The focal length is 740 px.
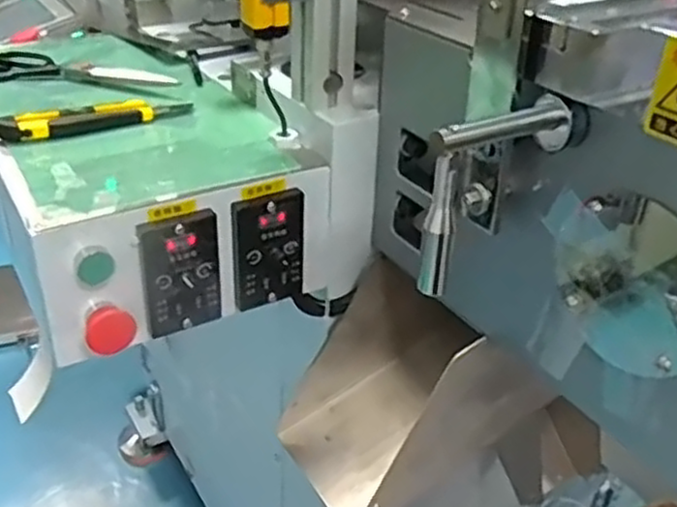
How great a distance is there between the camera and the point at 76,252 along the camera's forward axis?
0.546m

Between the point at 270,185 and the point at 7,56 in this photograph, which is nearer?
the point at 270,185

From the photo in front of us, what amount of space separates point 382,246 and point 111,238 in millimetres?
248

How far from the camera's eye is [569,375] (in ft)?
1.649

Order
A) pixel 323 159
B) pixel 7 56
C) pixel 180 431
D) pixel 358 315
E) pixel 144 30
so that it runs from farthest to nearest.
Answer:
pixel 180 431
pixel 144 30
pixel 7 56
pixel 358 315
pixel 323 159

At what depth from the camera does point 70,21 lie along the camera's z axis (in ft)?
3.546

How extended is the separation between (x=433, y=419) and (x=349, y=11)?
1.124ft

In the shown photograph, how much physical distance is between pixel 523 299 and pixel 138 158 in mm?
342

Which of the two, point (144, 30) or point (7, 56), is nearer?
point (7, 56)

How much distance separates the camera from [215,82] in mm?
796

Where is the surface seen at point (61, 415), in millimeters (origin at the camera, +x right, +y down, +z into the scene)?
(-630, 369, 1639)

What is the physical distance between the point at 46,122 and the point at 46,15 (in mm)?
595

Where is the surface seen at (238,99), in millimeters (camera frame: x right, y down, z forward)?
(-102, -157, 745)

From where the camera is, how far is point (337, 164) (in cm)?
62.9

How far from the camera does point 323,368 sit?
0.721 meters

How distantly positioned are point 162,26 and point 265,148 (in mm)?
404

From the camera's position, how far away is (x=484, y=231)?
517 mm

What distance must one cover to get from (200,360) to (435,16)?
0.806 m

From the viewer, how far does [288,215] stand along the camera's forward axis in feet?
2.017

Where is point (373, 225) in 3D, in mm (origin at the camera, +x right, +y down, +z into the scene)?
(31, -25, 672)

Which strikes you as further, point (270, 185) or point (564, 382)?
point (270, 185)

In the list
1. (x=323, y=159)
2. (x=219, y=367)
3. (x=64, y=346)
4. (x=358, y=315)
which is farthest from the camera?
(x=219, y=367)

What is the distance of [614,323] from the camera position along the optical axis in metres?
0.471
